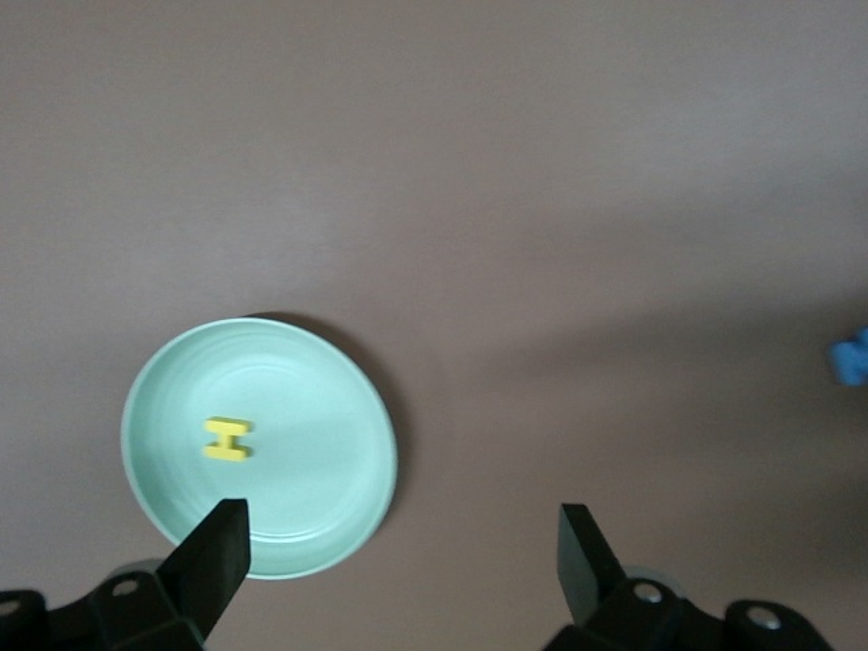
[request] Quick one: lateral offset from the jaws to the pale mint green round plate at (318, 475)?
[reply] 0.081 m to the left.
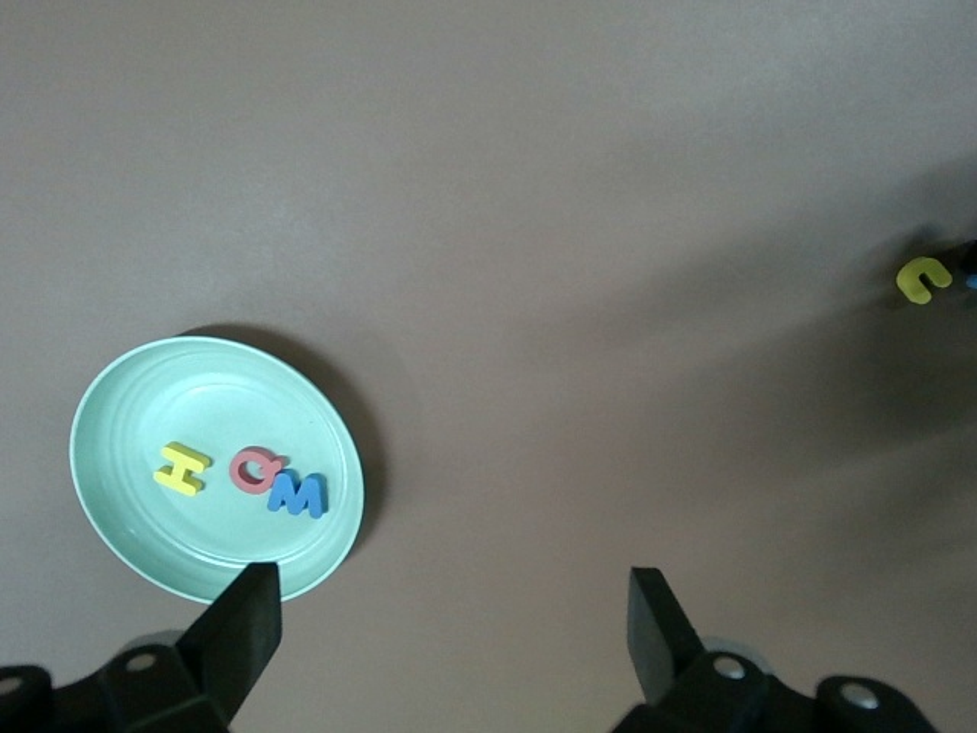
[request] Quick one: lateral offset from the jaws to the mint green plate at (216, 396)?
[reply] 0.177 m to the left.
